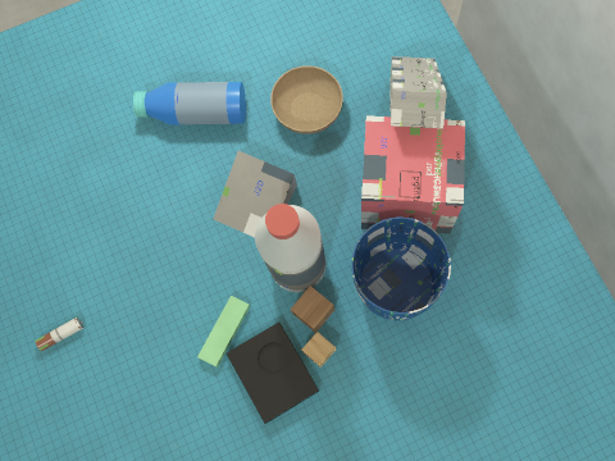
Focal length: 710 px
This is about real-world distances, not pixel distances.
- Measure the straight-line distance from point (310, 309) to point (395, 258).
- Roughly 11.5 centimetres
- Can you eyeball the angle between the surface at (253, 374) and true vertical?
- Roughly 89 degrees
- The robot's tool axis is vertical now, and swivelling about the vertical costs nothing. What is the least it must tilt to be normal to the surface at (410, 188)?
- Roughly 0 degrees
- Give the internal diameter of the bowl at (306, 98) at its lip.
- Roughly 8.1 centimetres
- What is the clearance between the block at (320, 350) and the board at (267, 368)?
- Roughly 0.6 centimetres
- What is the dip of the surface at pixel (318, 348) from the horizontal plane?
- Roughly 0 degrees
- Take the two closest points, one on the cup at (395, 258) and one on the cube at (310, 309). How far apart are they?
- Roughly 2.9 centimetres
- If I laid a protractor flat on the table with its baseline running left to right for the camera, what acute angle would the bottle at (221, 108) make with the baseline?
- Roughly 0 degrees
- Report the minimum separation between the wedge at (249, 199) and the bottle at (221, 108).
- Roughly 4.0 centimetres
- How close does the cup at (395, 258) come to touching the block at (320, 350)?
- Roughly 5.4 centimetres
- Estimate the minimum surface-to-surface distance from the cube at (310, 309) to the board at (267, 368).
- Roughly 1.7 centimetres
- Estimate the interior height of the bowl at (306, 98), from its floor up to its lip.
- Roughly 2.8 centimetres
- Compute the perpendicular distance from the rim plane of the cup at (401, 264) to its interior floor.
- Roughly 9.3 centimetres
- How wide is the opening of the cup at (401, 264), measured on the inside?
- Roughly 9.5 centimetres
